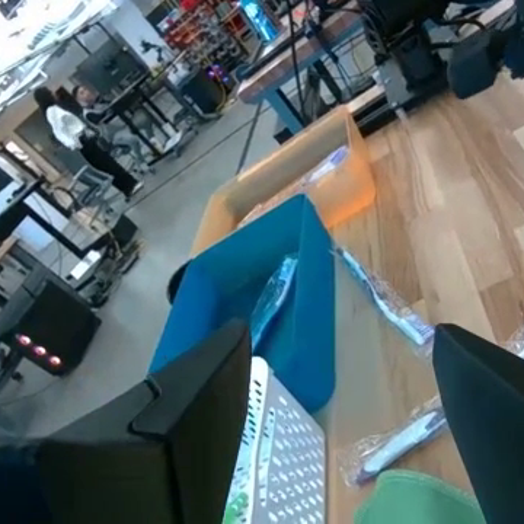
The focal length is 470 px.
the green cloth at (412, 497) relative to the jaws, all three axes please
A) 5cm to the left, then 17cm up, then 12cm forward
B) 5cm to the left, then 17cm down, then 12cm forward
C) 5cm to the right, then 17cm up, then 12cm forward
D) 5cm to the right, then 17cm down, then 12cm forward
D) 5cm to the right, then 17cm down, then 12cm forward
